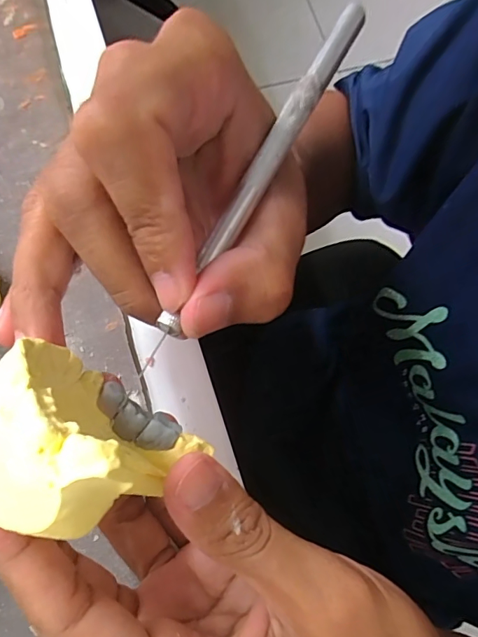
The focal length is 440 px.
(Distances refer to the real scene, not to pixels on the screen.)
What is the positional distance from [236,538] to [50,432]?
0.193 ft

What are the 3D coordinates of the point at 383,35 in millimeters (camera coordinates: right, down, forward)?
(475, -923, 1991)

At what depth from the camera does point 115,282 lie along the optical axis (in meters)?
0.12

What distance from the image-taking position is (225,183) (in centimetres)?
15.0

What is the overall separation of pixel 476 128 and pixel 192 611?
29.3 cm

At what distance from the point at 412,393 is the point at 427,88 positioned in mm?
182

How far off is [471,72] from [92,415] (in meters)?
0.27

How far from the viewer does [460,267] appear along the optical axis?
0.989ft

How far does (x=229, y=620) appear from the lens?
0.392ft

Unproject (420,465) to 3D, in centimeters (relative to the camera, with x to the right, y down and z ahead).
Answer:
(12.7, 11.0, 31.4)

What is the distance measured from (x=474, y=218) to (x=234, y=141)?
198 millimetres

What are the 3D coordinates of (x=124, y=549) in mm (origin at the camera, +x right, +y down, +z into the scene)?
(-38, 78, 128)

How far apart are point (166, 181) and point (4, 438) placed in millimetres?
70

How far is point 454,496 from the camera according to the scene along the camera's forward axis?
0.27 metres

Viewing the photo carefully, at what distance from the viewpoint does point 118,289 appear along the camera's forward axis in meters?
0.13

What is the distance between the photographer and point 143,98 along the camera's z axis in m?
0.11

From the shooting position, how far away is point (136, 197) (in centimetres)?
11.2

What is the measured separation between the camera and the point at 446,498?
27.3 cm
